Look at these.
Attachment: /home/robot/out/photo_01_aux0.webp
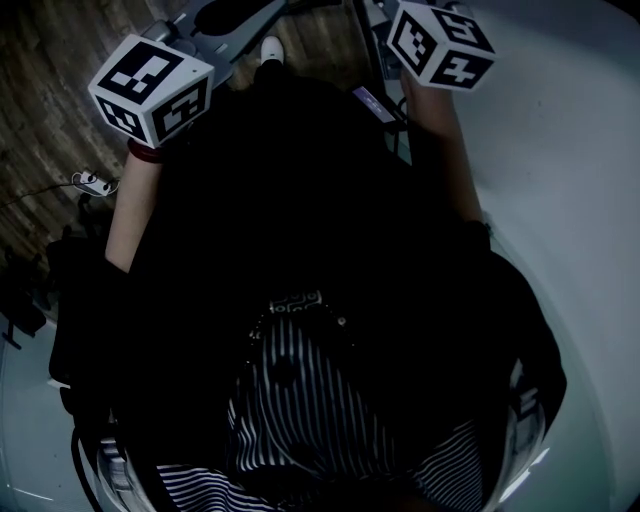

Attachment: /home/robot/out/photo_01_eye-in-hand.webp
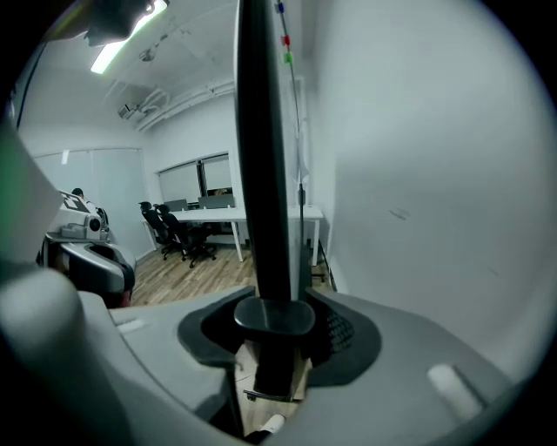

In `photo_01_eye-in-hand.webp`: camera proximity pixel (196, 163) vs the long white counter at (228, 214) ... The long white counter at (228, 214)
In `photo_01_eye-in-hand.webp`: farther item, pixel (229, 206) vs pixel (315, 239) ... Pixel (229, 206)
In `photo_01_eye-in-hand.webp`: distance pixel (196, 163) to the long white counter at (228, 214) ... 136 centimetres
